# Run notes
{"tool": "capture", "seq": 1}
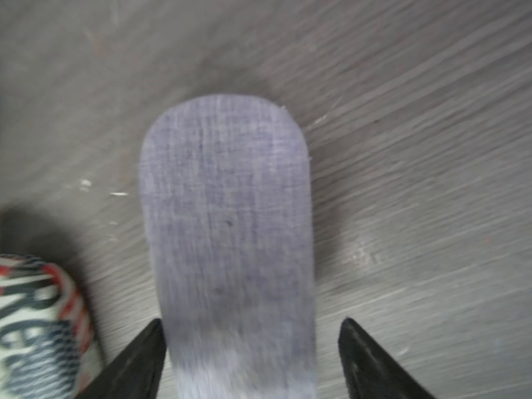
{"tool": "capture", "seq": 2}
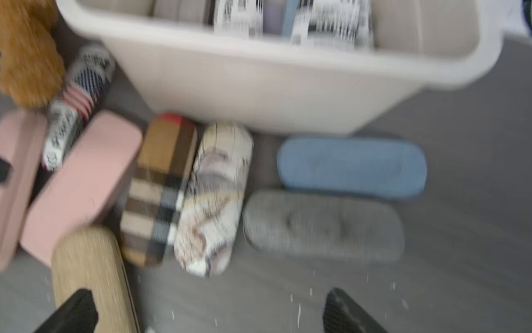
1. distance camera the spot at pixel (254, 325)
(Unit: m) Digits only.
0.299
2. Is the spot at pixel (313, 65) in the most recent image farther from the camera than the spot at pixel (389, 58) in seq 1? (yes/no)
Yes
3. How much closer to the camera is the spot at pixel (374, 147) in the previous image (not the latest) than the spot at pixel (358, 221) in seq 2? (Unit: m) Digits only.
0.203
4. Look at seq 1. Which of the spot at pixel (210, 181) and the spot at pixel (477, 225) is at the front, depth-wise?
spot at pixel (210, 181)
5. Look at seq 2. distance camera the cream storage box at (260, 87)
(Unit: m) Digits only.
0.253
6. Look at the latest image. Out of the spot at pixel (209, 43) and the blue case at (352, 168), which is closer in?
spot at pixel (209, 43)
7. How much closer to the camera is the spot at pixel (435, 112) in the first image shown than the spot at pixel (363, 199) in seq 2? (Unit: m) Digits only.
0.226
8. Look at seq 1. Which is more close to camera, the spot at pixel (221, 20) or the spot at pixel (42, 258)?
spot at pixel (221, 20)
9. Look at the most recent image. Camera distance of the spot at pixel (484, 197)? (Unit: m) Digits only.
0.373
